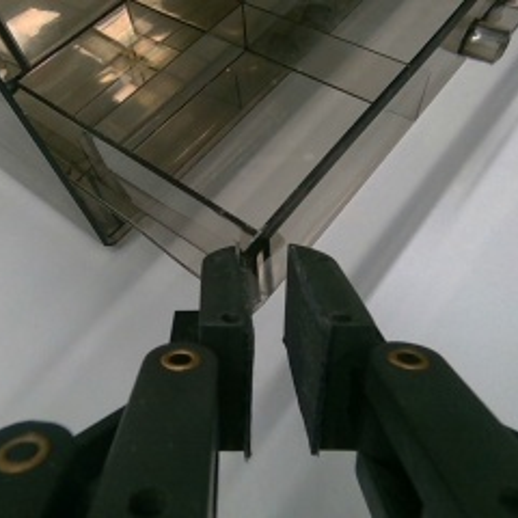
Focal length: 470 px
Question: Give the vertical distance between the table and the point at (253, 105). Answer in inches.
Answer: 0.0 in

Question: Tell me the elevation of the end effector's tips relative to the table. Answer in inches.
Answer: 1.6 in

